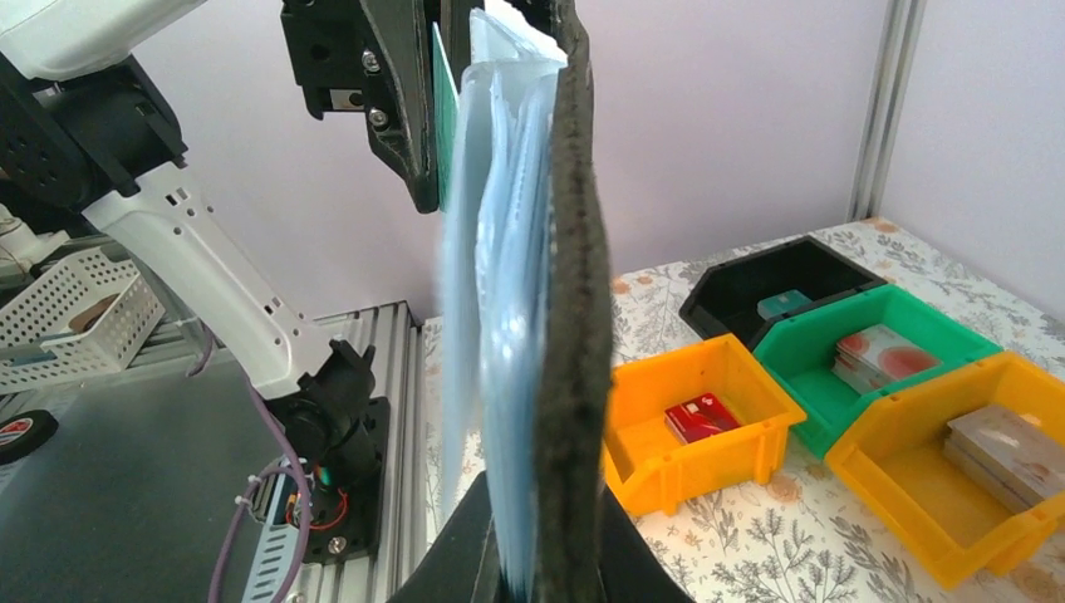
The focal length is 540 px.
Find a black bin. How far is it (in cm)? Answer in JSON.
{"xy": [779, 292], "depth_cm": 67.2}
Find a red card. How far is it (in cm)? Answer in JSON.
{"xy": [700, 418], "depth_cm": 52.6}
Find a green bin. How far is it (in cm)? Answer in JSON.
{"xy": [879, 364], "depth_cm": 51.9}
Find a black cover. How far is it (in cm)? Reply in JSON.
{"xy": [572, 314], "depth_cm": 6.7}
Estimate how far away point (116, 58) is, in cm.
33.3
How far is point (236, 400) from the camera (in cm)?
68.9
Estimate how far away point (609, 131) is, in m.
0.72
